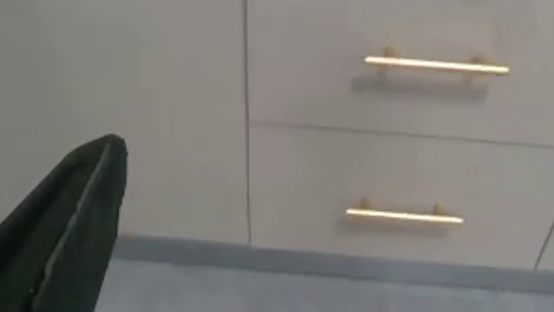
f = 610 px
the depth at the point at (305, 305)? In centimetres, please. 81.7 centimeters
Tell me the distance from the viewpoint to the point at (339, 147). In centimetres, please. 66.0 centimeters
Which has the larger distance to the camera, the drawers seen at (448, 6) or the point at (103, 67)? The point at (103, 67)
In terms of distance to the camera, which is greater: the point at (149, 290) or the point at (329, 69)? The point at (149, 290)
